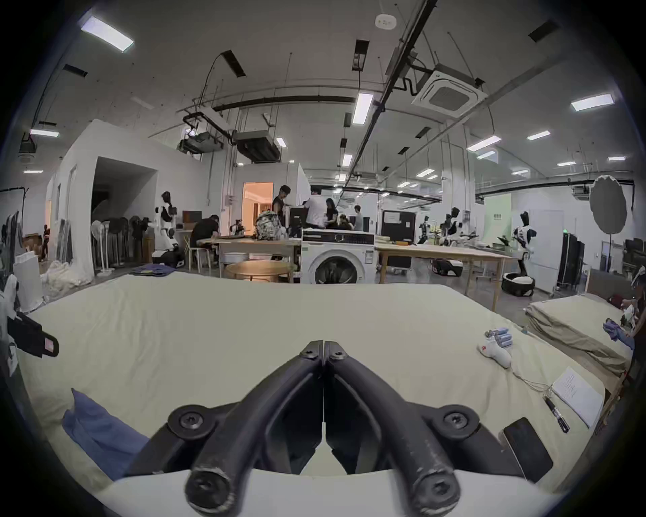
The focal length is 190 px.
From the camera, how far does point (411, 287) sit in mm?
1005

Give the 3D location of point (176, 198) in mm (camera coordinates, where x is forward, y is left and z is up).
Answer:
(4172, 4129, 1690)

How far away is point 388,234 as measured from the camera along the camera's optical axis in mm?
3516

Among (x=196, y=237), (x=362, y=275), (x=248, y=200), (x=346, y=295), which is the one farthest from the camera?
(x=248, y=200)

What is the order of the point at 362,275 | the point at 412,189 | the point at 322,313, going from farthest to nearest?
the point at 412,189 → the point at 362,275 → the point at 322,313

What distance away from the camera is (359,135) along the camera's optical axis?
7.253m

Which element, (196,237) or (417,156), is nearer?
(196,237)

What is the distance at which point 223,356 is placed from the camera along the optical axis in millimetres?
384

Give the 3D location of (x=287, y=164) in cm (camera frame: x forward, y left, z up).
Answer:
(600.9, 122.4, 323.9)

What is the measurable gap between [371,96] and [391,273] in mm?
3684

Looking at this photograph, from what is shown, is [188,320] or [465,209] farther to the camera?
[465,209]

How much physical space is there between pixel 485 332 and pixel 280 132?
9235 mm

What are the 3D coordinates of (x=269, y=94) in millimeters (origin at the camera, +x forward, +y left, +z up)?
(4028, 1536, 4720)

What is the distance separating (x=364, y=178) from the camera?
8.149 metres

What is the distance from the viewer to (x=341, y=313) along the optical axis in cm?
68.3

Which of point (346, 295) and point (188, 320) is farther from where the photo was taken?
point (346, 295)

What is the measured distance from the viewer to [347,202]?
829.2 cm

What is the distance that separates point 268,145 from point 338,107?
2948 millimetres

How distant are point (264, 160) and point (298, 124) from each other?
8.138 ft

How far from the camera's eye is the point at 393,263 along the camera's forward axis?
3.561 metres

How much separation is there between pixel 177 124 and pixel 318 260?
6414 millimetres

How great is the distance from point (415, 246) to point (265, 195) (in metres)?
5.951

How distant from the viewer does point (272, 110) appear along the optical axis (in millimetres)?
5383
